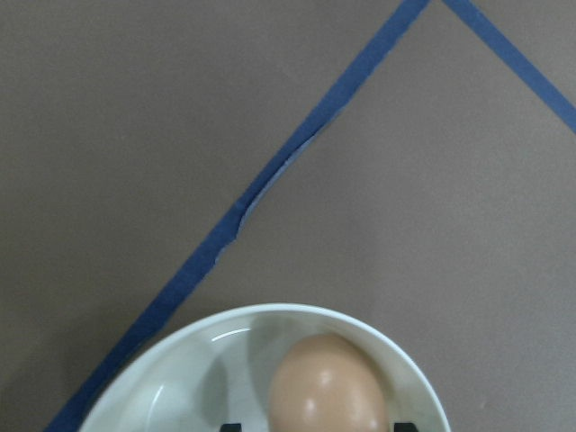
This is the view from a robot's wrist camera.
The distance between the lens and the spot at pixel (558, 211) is 20.2 centimeters.
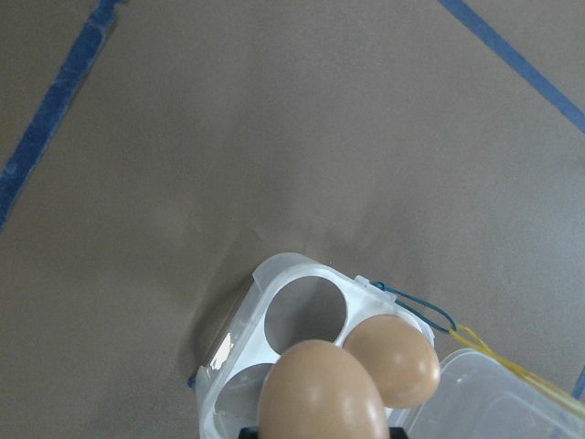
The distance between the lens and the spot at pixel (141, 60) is 18.8 centimeters.
